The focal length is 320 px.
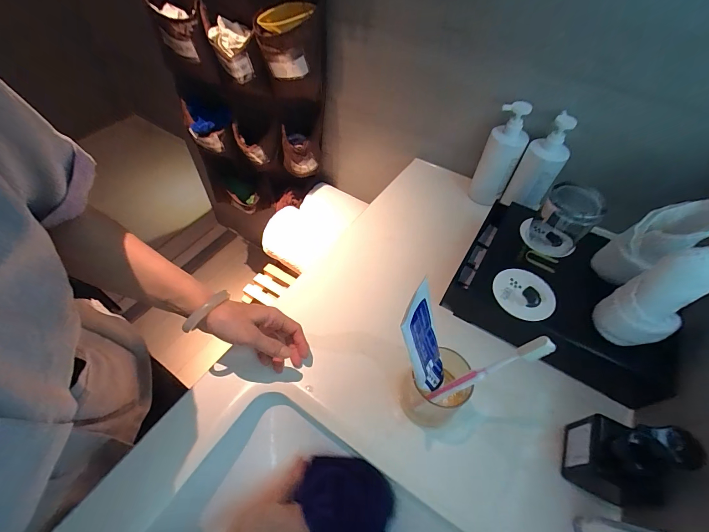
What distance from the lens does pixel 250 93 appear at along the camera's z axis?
76.8 cm

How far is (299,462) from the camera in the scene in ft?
1.46

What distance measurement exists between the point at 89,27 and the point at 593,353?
1708 mm

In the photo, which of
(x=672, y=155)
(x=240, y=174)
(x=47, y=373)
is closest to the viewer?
(x=47, y=373)

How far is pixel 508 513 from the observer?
37.2cm

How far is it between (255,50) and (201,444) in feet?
2.30

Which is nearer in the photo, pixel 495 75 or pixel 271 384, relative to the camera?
pixel 271 384

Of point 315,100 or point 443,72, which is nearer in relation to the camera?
point 443,72

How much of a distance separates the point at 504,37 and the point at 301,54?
0.37 meters

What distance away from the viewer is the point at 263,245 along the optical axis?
87.8cm

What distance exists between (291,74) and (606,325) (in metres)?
0.72

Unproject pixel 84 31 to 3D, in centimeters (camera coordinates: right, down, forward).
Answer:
(-95.8, -83.0, 114.5)

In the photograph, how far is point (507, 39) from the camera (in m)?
0.50

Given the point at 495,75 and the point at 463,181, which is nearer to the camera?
the point at 495,75

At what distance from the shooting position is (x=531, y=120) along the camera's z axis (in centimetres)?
58.9

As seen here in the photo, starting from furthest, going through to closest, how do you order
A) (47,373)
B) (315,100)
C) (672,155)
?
(315,100), (672,155), (47,373)

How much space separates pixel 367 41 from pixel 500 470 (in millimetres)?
745

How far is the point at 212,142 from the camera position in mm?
847

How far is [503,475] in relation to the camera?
0.39 m

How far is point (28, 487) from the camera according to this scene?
8.98 inches

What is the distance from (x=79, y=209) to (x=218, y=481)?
1.214 ft

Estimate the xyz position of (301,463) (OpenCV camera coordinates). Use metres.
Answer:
(-0.073, 0.272, 0.444)

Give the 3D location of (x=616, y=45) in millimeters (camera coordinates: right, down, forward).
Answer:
(364, -307, 450)
